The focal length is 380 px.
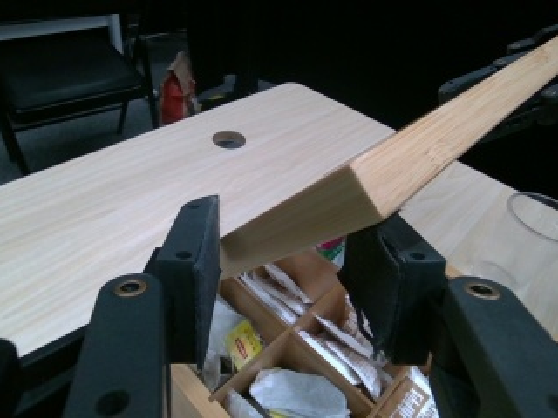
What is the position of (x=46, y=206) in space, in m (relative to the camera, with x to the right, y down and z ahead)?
(-0.261, -0.003, 0.403)

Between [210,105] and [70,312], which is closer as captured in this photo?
[70,312]

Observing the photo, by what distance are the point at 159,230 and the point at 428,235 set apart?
1.029ft

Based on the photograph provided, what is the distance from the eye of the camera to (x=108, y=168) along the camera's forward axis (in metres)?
0.47

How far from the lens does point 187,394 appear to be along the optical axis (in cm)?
21.4

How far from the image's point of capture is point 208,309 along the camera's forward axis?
0.272 feet

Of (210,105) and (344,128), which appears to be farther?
(210,105)

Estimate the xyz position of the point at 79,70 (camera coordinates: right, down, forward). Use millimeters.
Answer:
(-602, -419, 1090)

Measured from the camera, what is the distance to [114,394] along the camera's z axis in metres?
0.05

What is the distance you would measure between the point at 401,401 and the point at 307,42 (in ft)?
5.20

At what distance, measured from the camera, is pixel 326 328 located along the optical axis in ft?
0.91

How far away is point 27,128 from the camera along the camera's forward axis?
1254 millimetres

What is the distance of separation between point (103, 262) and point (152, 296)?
13.19 inches

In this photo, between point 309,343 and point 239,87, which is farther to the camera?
point 239,87

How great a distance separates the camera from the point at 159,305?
0.207 ft

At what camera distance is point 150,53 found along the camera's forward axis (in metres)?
2.24

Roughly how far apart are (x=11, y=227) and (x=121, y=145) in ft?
0.60
